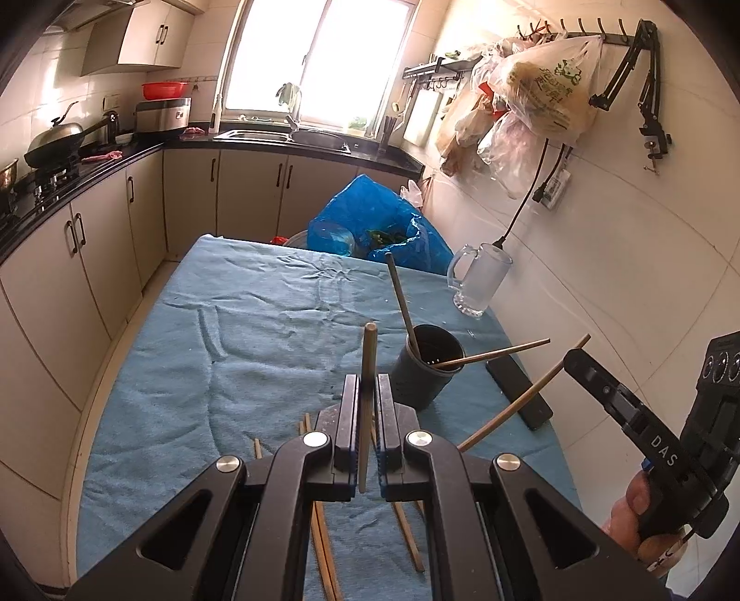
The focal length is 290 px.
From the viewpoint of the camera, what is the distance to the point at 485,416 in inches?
15.99

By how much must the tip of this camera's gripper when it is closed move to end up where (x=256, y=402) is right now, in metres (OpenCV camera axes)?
(-0.138, 0.082, 0.194)

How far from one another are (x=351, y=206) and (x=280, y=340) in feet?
1.784

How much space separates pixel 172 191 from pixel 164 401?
147.9 cm

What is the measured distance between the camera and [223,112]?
1462 mm

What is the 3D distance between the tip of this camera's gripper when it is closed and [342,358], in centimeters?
29.8

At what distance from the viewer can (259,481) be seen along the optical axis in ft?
0.217

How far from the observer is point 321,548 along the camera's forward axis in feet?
0.688

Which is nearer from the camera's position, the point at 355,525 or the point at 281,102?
the point at 355,525

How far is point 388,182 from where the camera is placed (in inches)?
55.92

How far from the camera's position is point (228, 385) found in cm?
32.7

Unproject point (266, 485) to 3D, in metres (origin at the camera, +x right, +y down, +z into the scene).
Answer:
(-0.026, 0.046, 0.061)

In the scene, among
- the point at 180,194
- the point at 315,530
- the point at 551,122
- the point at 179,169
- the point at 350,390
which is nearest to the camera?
the point at 350,390

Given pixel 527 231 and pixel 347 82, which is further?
pixel 347 82

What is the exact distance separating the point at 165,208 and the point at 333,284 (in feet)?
4.670

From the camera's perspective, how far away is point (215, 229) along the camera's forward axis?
1440mm

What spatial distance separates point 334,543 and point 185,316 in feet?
1.247

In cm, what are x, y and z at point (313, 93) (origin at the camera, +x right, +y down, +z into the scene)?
(-37.3, -148.7, 151.2)

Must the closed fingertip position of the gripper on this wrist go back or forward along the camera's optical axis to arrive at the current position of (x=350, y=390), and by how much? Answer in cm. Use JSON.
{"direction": "back", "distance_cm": 2.0}

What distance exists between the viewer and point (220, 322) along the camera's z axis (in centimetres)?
40.0

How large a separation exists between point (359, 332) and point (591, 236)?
0.557 meters

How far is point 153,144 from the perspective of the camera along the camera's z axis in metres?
0.980

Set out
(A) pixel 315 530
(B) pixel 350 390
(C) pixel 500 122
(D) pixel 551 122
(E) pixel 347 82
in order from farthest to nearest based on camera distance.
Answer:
(E) pixel 347 82 > (C) pixel 500 122 > (D) pixel 551 122 > (A) pixel 315 530 > (B) pixel 350 390

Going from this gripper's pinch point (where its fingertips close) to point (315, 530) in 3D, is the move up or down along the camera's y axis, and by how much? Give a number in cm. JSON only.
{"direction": "down", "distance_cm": 19.3}

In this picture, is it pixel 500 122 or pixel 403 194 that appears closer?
pixel 500 122

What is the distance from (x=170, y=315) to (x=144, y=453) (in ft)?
0.746

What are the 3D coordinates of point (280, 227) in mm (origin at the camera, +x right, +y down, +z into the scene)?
(-487, -463, 1502)
